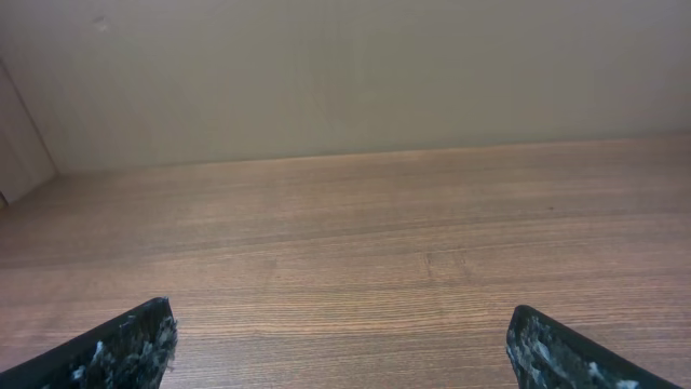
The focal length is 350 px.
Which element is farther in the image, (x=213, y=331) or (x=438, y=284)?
(x=438, y=284)

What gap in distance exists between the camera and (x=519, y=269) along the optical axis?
13.69 inches

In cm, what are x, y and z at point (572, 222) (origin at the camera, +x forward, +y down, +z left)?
(40.9, 3.1, -26.7)

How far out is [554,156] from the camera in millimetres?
564

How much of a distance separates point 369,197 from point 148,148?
0.428 meters

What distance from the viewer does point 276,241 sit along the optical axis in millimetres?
418

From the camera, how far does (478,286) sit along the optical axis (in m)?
0.331

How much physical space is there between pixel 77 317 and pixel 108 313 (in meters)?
0.030

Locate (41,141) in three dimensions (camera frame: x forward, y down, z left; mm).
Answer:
(620, -97, 545)

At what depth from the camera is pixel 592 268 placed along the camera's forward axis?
1.117 feet

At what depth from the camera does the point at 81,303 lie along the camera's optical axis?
1.145 feet

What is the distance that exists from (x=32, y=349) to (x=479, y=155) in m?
0.609

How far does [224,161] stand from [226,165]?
0.031 meters

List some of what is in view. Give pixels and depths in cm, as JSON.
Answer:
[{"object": "beige wall", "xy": [346, 75], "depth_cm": 57.4}]

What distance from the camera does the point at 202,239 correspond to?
0.431 metres

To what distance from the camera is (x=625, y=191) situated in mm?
456

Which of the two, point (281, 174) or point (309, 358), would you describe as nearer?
point (309, 358)
